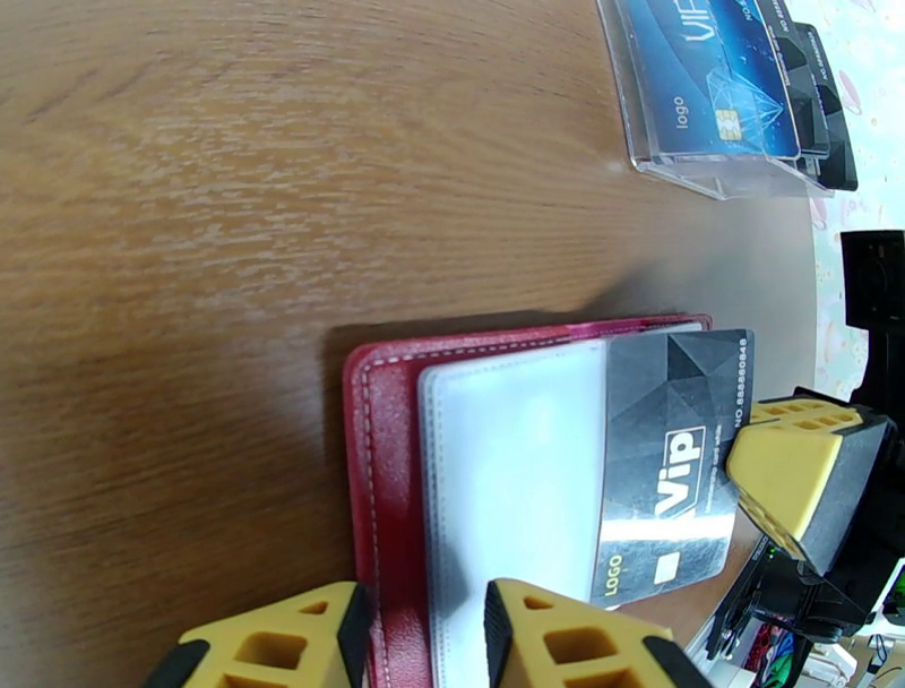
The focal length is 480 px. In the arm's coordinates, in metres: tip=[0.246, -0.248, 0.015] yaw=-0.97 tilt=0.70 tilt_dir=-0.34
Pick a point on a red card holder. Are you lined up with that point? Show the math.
Red card holder: at (381, 371)
Spot straight below the gripper: (429, 580)
Offset right in the image ≈ -0.009 m
Offset up in the image ≈ 0.045 m
Image right, in the arm's axes = (cos(yaw), sin(yaw)) = (cos(-0.97), sin(-0.97)) = (0.565, -0.825)
Image up, in the arm's axes = (-sin(yaw), cos(yaw)) = (0.825, 0.565)
Move = offset right × image right + offset up × image up = -0.009 × (0.565, -0.825) + 0.045 × (0.825, 0.565) = (0.032, 0.033) m
New position = tip + move = (0.246, -0.248) + (0.032, 0.033) = (0.278, -0.215) m
Length of the move = √(0.032² + 0.033²) = 0.046 m
Lined up (within 0.02 m)? 0.046 ≥ 0.02, so no
